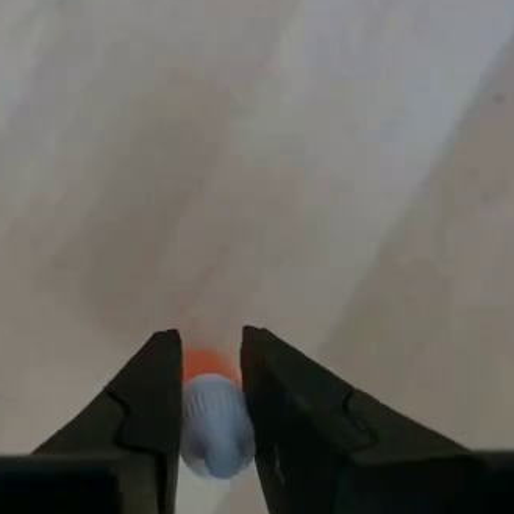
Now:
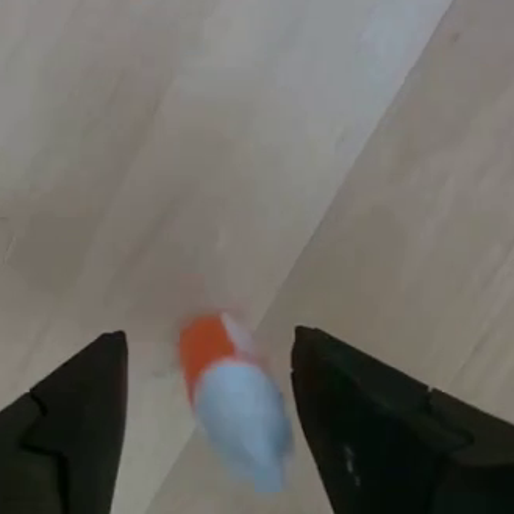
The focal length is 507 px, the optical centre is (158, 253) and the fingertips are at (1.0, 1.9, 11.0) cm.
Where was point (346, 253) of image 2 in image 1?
[391, 296]
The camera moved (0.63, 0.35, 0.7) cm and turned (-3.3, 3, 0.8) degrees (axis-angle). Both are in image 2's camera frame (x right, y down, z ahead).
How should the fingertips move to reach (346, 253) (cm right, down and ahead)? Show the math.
In image 1: (391, 296)
Lens distortion: small, but the point shifts too little to triangulate reliably
Depth by eye ≈ 12.6 cm
Right of the camera = (x − centre x) × depth ÷ focal length = (346 − 158) × 12.6 ÷ 507 = 4.7 cm
Down from the camera = (y − centre y) × depth ÷ focal length = (253 − 253) × 12.6 ÷ 507 = 0.0 cm
From the fingertips = (right, down, depth) − fingertips = (4.7, 0.0, 12.6) − (1.0, 1.9, 11.0) = (3.7, -1.9, 1.6) cm
If I closed now, would that point be between the fingertips? no
